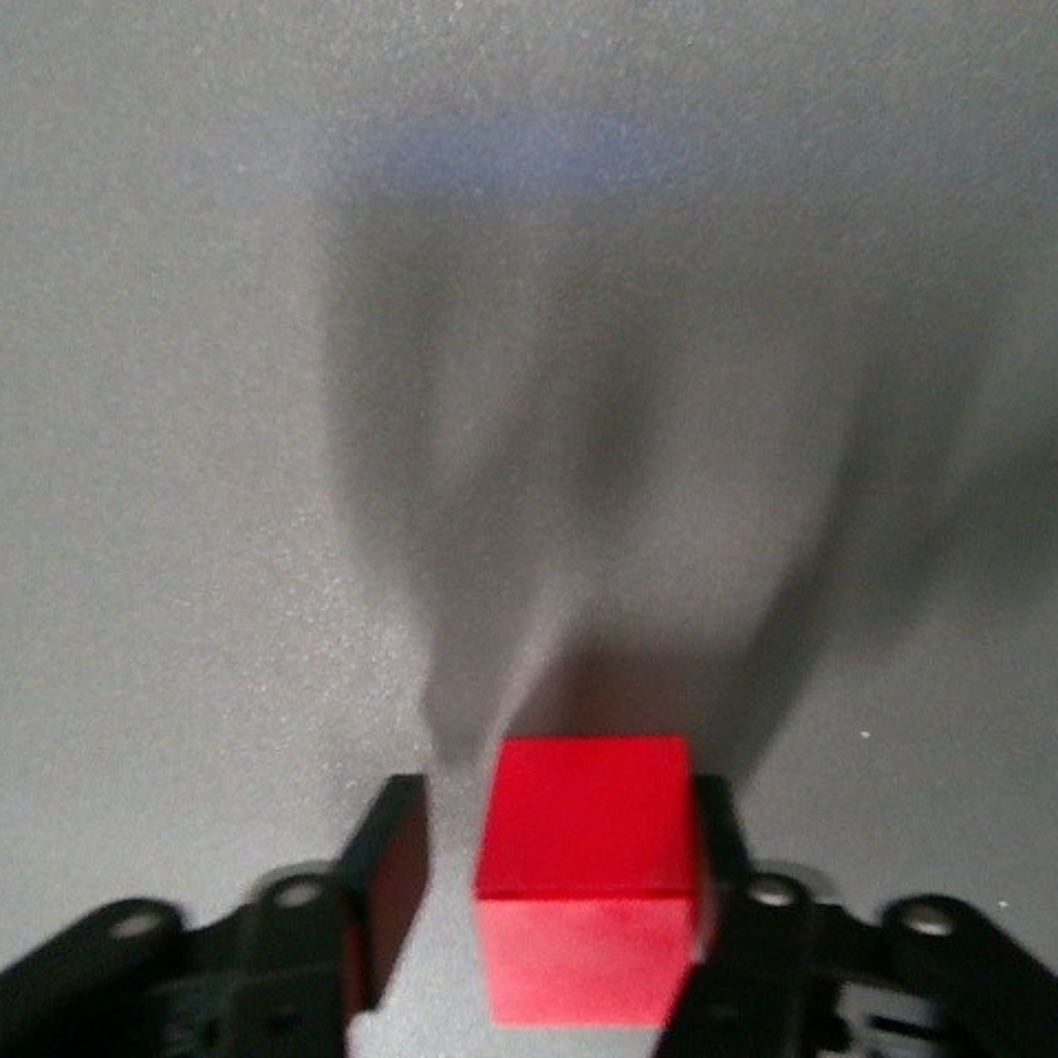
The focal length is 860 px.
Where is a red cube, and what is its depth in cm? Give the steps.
Location: (585, 871)
Opposite edges: (474, 880), (695, 880)
Size in pixels = 695 - 474 = 221 px
Actual size: about 3.4 cm
Depth = focal length * actual size / size in pixels = 860 * 3.4 / 221 = 13.2 cm
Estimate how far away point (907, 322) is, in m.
0.127
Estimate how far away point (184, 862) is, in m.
0.187
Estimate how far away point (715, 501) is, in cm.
14.2
